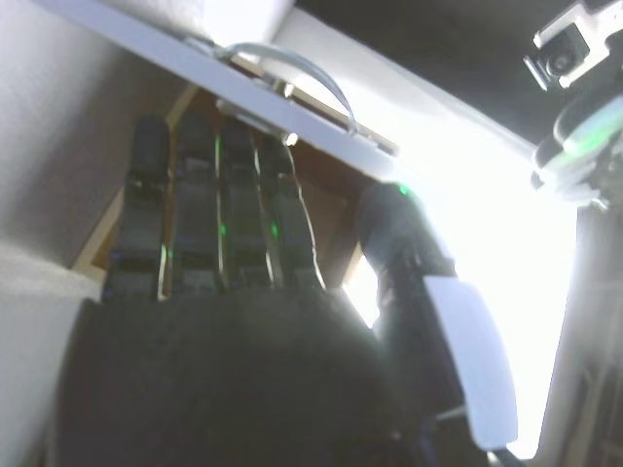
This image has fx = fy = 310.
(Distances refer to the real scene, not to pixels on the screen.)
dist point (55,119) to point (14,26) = 7 cm.
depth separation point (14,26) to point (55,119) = 6 cm.
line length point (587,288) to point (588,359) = 43 cm.
